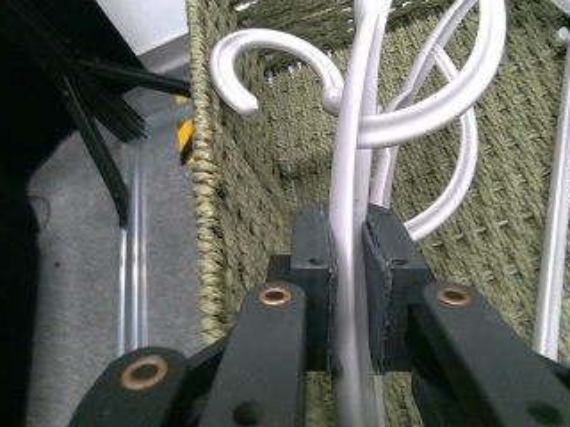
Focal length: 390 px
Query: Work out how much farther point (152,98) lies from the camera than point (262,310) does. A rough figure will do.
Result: 131 cm.
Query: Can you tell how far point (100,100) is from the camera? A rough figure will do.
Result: 113 cm.
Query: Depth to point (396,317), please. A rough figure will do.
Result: 8 cm.
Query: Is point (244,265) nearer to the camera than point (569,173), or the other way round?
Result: Point (244,265).
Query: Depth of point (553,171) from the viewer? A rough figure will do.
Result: 20 cm.
